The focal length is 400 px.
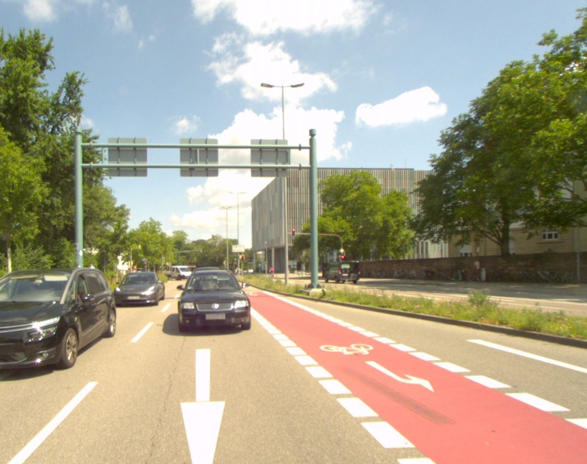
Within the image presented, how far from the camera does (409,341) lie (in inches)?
343

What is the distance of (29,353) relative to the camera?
15.5ft

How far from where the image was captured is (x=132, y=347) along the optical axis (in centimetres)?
765

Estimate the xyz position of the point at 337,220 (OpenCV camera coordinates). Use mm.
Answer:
(5313, -1474, 59361)

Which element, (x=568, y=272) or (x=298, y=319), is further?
(x=568, y=272)

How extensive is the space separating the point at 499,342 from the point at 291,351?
4.03 meters

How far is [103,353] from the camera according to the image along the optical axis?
23.3 ft

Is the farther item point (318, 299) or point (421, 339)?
point (318, 299)

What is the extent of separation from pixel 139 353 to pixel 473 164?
107ft

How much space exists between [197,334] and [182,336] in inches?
27.9

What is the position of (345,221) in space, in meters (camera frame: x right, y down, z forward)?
(6.16, -1.19, 56.77)

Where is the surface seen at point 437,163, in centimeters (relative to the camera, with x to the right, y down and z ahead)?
(1245, -607, 4189)

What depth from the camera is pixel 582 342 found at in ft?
25.2

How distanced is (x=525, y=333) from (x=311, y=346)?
13.4ft

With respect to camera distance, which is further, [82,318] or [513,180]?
[513,180]

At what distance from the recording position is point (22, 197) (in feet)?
30.9

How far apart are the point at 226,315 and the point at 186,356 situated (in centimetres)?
189

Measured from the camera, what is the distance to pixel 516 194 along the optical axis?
3463 cm

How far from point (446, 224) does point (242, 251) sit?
1035 inches

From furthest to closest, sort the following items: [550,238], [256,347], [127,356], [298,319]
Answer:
[550,238], [298,319], [256,347], [127,356]

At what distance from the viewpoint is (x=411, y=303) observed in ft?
45.6

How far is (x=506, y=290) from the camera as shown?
2953cm

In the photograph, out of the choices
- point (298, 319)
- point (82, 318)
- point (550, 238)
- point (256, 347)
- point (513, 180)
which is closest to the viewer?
point (82, 318)
